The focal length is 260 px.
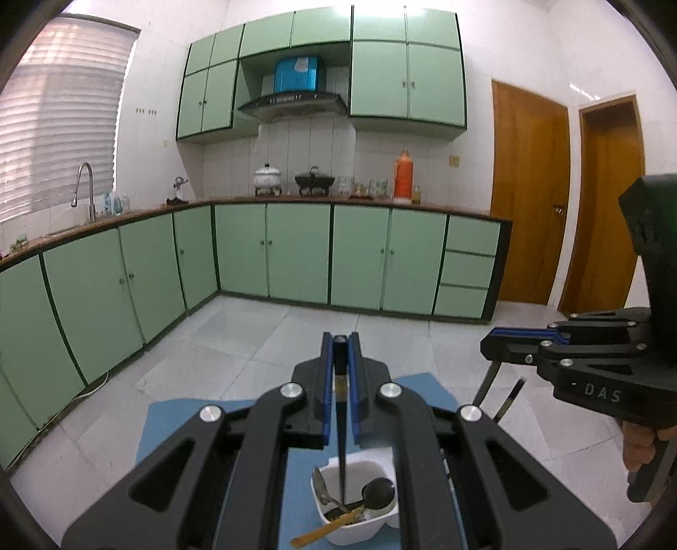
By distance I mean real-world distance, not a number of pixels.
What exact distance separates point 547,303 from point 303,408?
2951 mm

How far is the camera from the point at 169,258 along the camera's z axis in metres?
1.391

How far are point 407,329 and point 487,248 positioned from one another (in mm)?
762

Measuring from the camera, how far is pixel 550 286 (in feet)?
6.593

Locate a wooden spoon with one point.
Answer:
[326, 529]

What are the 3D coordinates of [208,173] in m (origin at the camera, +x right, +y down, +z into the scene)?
(-1.345, -1.078, 2.250)

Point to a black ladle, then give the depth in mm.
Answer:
(378, 492), 181 mm

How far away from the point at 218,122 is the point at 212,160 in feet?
2.134

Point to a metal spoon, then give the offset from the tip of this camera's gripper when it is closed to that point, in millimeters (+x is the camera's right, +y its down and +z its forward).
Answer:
(323,491), offset (-14, 147, 37)

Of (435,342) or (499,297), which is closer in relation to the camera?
(435,342)

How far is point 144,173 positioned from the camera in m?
1.502

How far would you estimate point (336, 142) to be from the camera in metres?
1.970

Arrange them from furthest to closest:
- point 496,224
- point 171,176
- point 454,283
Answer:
point 171,176 > point 454,283 > point 496,224

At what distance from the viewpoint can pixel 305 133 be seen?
1.986 m

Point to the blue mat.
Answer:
(169, 427)

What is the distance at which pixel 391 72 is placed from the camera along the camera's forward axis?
131.5 centimetres

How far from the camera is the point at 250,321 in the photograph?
5.494ft

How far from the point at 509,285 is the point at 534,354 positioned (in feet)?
8.207

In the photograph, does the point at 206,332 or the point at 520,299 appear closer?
the point at 206,332

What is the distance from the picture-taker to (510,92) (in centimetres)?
149.0

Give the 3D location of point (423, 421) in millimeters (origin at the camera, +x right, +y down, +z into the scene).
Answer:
(24, 41, 64)

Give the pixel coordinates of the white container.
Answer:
(353, 533)

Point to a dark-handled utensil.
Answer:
[342,444]
